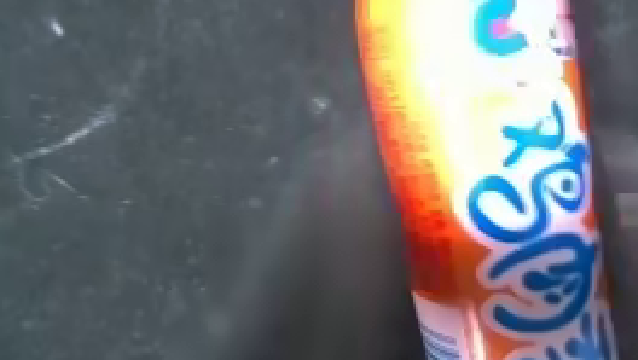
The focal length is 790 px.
depth check: the surface at [93, 329] vs the orange sausage at [511, 254], which is farther
The surface at [93, 329]
Of the two, the surface at [184, 312] and the surface at [477, 329], which is closest to the camera?
The surface at [477, 329]
Less than 200 millimetres from the camera: is that where the surface at [629, 71] is?
Yes
What's the depth of the surface at [537, 90] in this frame?
100 millimetres
What's the as-the-crow-flies distance from the orange sausage at [511, 254] to the surface at [629, 71]?
38 millimetres
What's the 3D distance the surface at [477, 329] to the surface at [93, 329]?
64 millimetres
